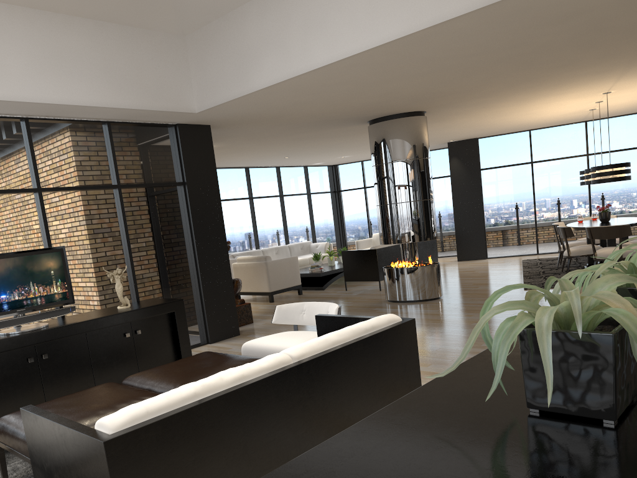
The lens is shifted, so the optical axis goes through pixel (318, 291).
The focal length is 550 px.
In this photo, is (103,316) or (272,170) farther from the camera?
(272,170)

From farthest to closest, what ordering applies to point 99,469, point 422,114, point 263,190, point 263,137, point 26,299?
1. point 263,190
2. point 263,137
3. point 422,114
4. point 26,299
5. point 99,469

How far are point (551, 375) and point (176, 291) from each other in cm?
628

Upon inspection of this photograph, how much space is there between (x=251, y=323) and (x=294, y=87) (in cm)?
366

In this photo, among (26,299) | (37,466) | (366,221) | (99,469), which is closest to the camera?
(99,469)

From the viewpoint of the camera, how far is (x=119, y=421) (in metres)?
2.05

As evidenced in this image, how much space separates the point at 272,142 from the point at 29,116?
14.4 feet

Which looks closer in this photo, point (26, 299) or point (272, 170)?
point (26, 299)

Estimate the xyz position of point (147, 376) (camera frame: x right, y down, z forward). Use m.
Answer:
(-1.21, 0.60, 3.90)

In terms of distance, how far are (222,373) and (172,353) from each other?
3622 mm

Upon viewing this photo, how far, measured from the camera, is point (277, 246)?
42.4 feet

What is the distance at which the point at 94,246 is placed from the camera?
597cm

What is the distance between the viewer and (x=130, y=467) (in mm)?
2011

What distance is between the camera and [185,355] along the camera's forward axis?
5.90 m

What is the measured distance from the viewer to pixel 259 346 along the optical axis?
4653 millimetres

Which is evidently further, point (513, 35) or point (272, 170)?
point (272, 170)

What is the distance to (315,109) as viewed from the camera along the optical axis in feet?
22.2

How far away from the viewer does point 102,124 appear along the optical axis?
603 cm

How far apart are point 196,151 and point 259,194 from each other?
6.14m

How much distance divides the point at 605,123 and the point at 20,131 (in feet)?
35.8

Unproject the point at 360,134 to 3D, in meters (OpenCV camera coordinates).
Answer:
(0.73, -2.72, 9.51)

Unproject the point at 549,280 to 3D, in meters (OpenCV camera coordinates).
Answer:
(0.44, -0.02, 1.04)

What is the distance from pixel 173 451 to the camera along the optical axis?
2146 mm
